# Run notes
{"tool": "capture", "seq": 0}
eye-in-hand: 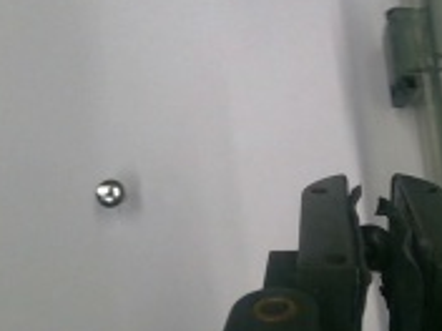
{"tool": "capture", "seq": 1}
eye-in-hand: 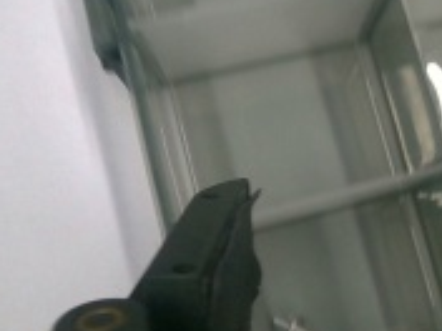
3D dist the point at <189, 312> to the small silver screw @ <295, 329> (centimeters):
9.3
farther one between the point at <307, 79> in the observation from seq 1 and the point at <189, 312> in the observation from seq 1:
point at <307, 79> in the observation from seq 1
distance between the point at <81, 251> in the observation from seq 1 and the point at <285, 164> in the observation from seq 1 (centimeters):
6.3
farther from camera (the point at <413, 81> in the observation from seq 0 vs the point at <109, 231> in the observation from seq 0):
point at <109, 231> in the observation from seq 0
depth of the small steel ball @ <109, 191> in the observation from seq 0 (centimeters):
19.0
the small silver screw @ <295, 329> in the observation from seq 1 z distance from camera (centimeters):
15.5
